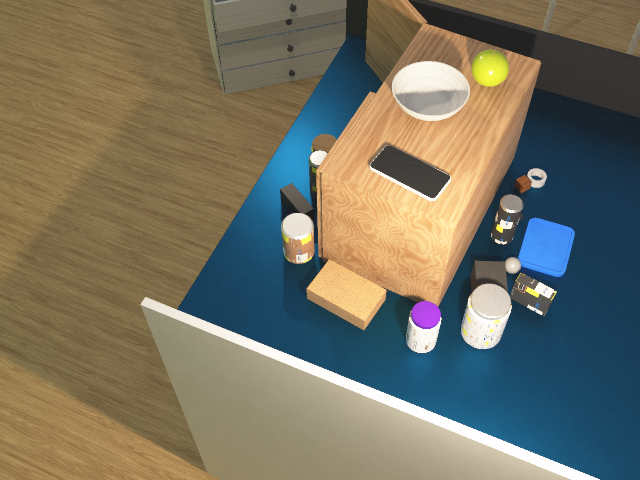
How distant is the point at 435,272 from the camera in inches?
65.81

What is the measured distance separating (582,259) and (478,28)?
0.687 m

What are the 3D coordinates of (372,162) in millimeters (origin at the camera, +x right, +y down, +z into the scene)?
(107, -157, 1606)

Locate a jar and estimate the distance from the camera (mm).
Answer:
(486, 316), 1618 mm

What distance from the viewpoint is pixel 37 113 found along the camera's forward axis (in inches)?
135.12

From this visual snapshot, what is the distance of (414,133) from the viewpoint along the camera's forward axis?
166.0 cm

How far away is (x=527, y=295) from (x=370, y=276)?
35.2cm

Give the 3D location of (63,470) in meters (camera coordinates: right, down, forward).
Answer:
(-0.823, 0.740, 2.536)

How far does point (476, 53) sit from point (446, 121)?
22.6cm

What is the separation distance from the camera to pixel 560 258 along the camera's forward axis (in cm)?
185.9

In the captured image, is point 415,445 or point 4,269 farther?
point 4,269

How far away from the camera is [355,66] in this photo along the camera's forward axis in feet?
7.346

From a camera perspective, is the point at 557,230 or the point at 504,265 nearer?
the point at 504,265

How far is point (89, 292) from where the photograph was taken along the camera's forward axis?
2.914 metres

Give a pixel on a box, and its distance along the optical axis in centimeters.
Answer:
[532, 294], 174.1 centimeters

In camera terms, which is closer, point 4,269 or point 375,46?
point 375,46

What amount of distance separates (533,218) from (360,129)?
20.90 inches

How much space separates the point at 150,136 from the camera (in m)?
3.348

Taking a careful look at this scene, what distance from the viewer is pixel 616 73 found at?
6.681ft
